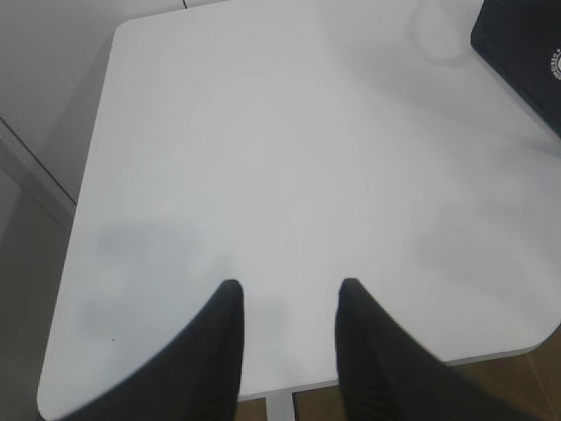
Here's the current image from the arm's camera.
If I'm looking through this camera, how far away is the point at (230,258)?
Answer:
399 mm.
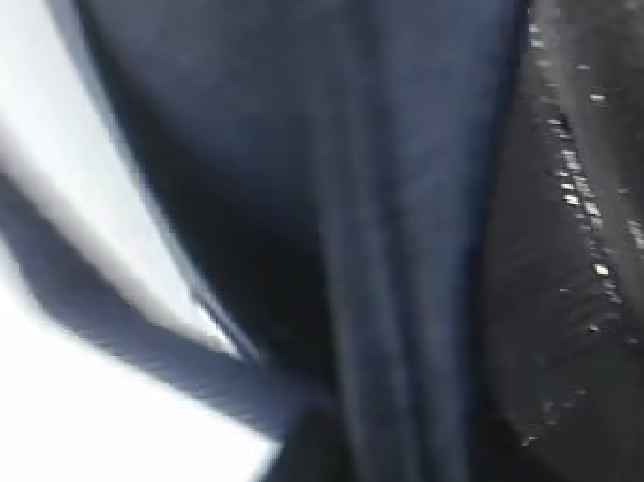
If I'm looking through this camera, how far away is the point at (109,456)?
Answer:
260 mm.
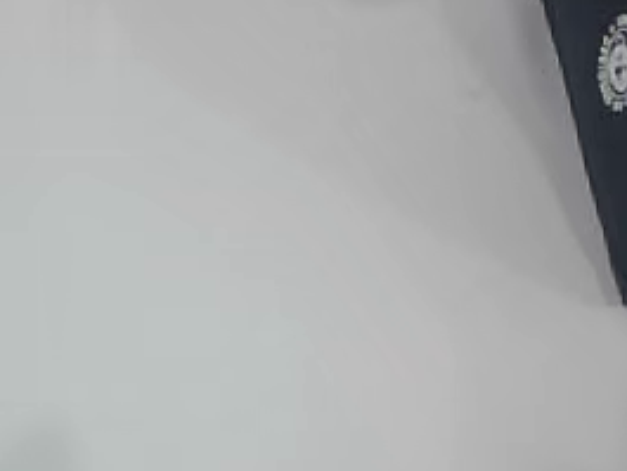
If I'm looking through this camera, how far away is the point at (625,337)?
Answer:
427 mm.
